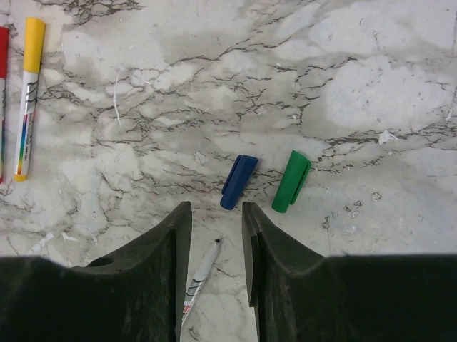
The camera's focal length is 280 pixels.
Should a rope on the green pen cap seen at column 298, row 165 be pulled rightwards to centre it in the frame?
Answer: no
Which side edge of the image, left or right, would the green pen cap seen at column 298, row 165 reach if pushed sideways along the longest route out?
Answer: left
